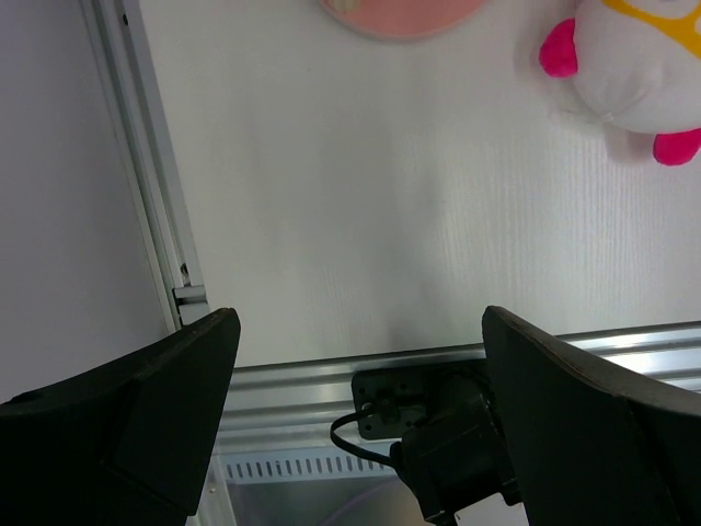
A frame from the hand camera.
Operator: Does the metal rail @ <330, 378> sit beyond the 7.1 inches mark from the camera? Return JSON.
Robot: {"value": true}
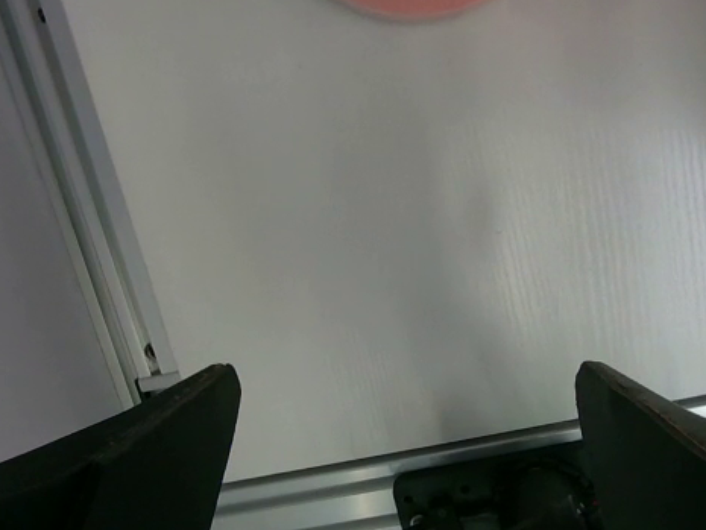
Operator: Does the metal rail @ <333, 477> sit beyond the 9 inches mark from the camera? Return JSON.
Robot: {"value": true}
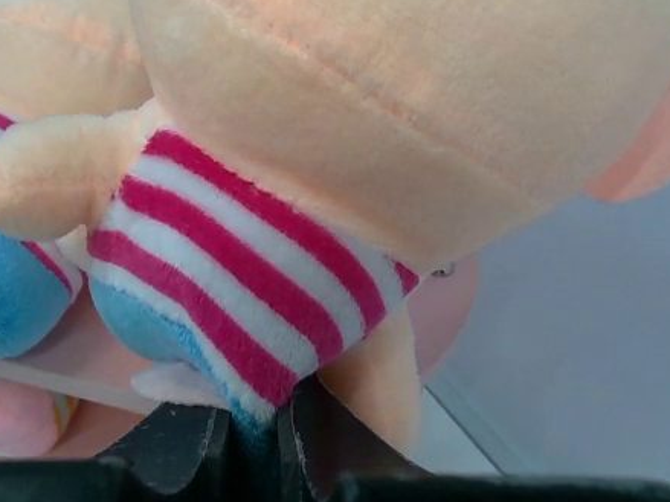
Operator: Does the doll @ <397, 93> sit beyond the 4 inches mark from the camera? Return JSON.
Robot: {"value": false}
